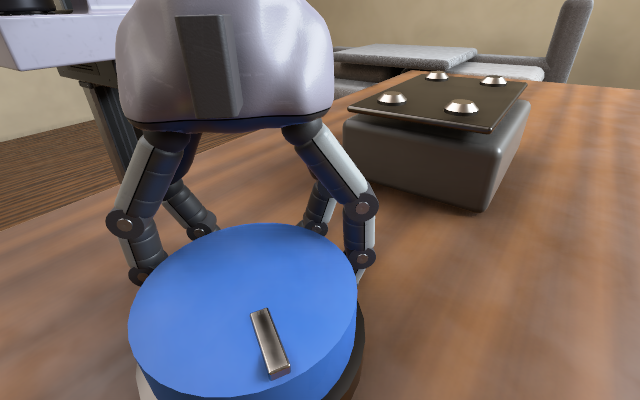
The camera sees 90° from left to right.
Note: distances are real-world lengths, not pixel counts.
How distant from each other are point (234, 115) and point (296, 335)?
0.272 ft

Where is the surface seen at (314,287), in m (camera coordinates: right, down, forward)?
(-0.002, 0.038, 0.141)

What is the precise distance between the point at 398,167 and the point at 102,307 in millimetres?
240

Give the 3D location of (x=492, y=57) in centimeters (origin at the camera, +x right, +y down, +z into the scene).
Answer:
(113.9, -94.1, 213.2)

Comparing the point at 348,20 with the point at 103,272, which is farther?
the point at 348,20

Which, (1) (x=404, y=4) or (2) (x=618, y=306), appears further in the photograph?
(1) (x=404, y=4)

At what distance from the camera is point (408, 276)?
20.9cm

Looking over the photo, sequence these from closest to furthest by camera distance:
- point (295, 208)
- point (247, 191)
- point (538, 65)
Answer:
point (295, 208) → point (247, 191) → point (538, 65)

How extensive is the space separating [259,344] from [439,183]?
20.8 centimetres

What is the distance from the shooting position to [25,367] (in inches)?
6.35

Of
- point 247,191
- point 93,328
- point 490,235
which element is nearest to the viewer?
point 93,328

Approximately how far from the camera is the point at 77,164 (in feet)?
7.522

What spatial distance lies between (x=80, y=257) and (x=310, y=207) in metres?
0.172

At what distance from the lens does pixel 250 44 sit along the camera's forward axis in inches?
4.61

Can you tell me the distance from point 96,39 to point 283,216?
0.695 m

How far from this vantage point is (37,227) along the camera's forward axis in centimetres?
26.6

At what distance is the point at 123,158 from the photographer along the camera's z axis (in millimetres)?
1085

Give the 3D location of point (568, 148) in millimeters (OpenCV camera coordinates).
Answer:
(295, -61, 383)

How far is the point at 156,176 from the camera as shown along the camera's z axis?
0.475 feet

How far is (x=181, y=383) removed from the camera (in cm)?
11.0

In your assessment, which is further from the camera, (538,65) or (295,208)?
(538,65)

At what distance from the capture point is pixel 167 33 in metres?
0.115

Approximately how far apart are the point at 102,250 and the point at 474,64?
238.5 cm
